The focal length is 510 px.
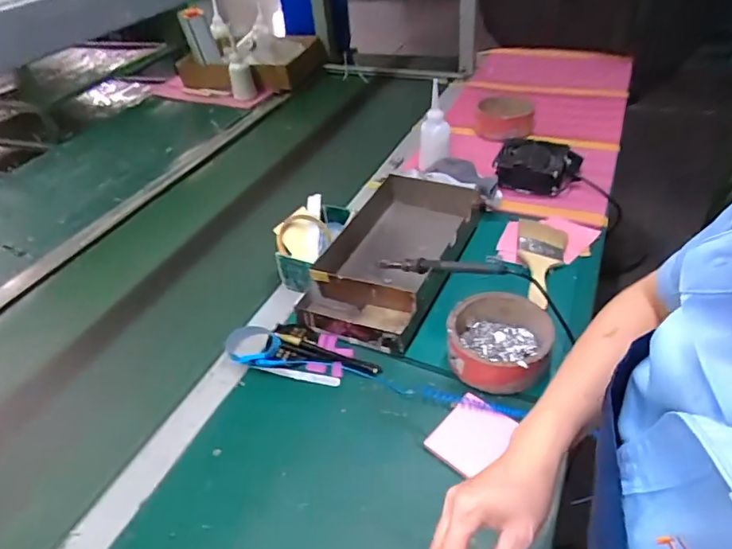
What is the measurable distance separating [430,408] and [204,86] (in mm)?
1243

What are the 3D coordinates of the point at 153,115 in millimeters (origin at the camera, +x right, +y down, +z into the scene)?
(-615, -459, 1459)

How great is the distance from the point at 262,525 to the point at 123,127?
1263 mm

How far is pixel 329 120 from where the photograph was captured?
4.340ft

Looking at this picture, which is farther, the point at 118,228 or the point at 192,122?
the point at 192,122

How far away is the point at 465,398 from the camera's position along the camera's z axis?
58.1 centimetres

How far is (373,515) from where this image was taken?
1.662 feet

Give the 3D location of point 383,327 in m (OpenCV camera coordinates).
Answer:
(0.023, 0.068, 0.648)

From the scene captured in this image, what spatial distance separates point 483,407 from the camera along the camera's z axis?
571 mm

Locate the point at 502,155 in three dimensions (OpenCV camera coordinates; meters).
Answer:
(0.261, -0.228, 0.966)

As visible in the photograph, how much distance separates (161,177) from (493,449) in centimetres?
90.8

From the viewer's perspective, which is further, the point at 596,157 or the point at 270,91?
the point at 270,91

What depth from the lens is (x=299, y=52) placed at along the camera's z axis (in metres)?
1.499

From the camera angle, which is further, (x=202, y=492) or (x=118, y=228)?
(x=118, y=228)

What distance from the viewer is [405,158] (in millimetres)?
1096

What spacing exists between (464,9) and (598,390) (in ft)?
4.035

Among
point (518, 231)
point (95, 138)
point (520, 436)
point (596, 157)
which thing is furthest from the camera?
point (95, 138)

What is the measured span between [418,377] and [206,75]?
1187 mm

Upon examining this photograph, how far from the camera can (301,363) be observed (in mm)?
653

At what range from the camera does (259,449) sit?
1.863 ft

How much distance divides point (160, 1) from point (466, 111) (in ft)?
3.277

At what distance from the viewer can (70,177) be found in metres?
1.139

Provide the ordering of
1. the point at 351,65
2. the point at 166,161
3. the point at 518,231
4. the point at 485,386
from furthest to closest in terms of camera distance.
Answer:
1. the point at 351,65
2. the point at 166,161
3. the point at 518,231
4. the point at 485,386
